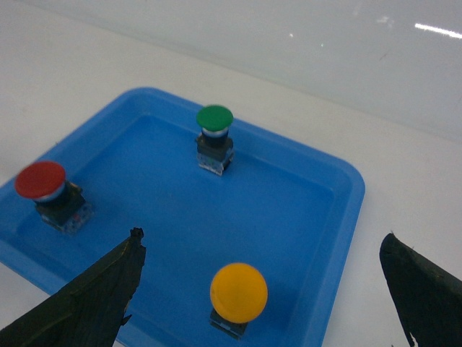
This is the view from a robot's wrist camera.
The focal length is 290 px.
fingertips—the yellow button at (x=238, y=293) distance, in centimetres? About 10.0 centimetres straight-line.
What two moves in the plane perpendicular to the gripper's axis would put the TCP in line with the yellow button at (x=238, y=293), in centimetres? Move 0.8 centimetres to the left and 8.7 centimetres down.
